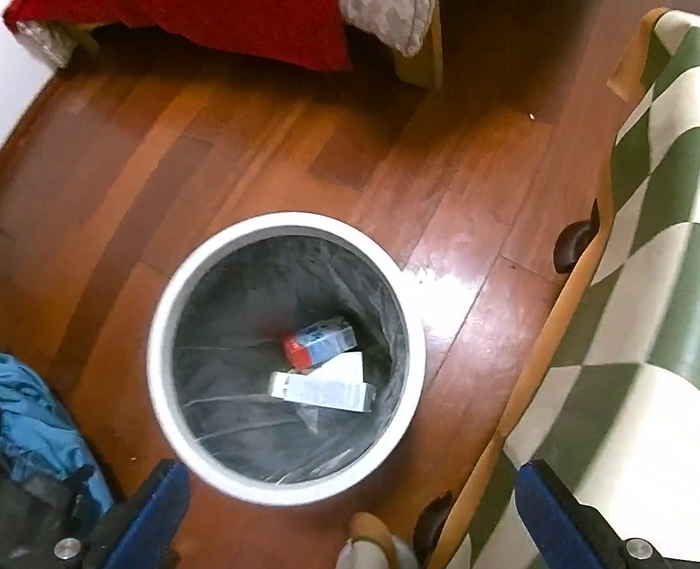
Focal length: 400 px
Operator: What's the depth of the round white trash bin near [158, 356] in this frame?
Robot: From the viewpoint of this photo, the round white trash bin near [158, 356] is 33.8 cm away.
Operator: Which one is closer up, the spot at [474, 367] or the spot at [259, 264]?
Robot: Of the spot at [474, 367] and the spot at [259, 264], nearest the camera position is the spot at [259, 264].
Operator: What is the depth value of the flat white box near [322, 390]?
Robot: The distance from the camera to the flat white box near [322, 390] is 47.5 cm.
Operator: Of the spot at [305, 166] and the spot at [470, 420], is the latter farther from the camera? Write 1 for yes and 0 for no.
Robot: 0
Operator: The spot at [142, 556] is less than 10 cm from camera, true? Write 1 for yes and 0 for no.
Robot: 1
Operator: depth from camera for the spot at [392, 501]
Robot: The distance between the camera and the spot at [392, 501] comes out to 50.8 cm.
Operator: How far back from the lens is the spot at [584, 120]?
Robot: The distance between the lens and the spot at [584, 120] is 64.2 cm.
